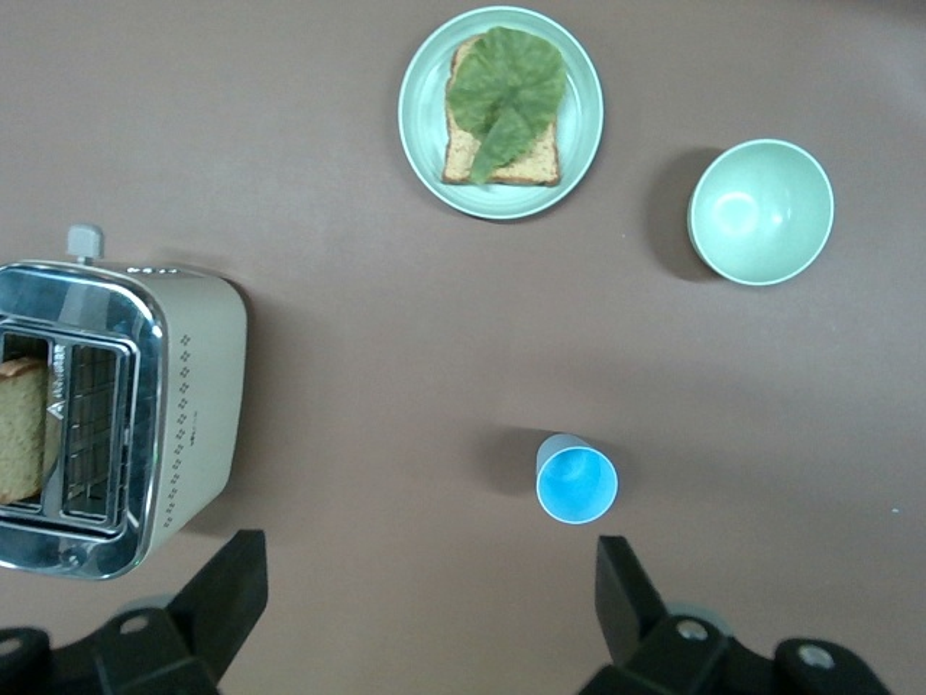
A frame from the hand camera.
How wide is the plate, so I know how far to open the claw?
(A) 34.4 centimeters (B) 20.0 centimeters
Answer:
(B) 20.0 centimeters
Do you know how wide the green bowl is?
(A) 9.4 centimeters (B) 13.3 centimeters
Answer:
(B) 13.3 centimeters
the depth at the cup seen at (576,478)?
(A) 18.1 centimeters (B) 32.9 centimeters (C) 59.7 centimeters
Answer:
(C) 59.7 centimeters
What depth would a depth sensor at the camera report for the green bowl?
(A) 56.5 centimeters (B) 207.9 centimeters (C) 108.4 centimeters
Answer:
(A) 56.5 centimeters
